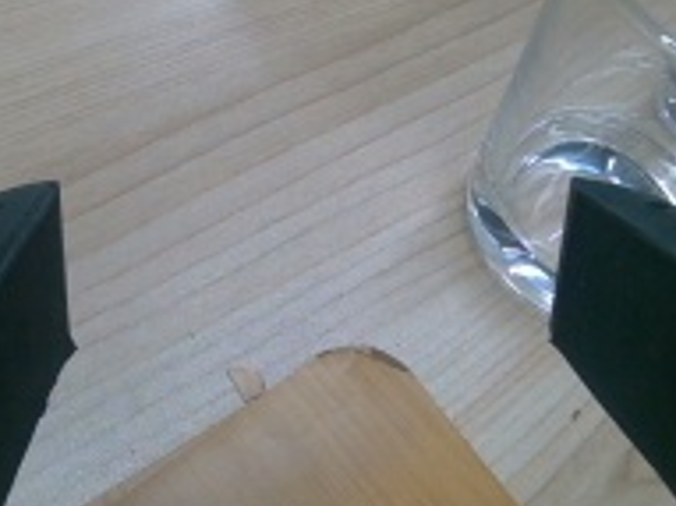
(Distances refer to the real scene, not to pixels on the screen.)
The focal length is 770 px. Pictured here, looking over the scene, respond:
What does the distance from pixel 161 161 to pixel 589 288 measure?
0.13m

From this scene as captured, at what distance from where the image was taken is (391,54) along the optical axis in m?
0.24

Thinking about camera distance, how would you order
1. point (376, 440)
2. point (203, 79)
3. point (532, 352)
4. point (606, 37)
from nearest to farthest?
point (606, 37) → point (376, 440) → point (532, 352) → point (203, 79)

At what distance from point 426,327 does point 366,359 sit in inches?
0.88

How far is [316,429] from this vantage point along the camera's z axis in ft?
0.54

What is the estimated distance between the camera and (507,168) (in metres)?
0.19

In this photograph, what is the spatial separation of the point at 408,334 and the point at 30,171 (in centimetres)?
10.3

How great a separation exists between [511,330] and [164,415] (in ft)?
0.28

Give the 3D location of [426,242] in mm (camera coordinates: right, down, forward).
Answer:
(22, -3, 202)

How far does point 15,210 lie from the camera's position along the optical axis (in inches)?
3.44

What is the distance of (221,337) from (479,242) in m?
0.07

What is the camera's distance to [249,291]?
0.607ft

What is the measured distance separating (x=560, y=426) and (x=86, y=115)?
141 mm

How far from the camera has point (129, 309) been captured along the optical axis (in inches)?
6.94

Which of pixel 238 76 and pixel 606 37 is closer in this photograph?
pixel 606 37

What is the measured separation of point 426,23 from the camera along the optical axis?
246 millimetres

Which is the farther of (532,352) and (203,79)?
(203,79)

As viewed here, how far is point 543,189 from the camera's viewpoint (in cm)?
18.6

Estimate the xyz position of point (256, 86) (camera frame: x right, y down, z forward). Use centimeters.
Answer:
(-2.4, -4.8, 21.9)

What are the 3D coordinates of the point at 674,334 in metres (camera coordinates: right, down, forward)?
(0.036, 0.008, 0.089)

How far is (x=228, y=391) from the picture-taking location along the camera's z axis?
0.563 ft

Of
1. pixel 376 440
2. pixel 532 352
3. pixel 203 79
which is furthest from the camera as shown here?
pixel 203 79
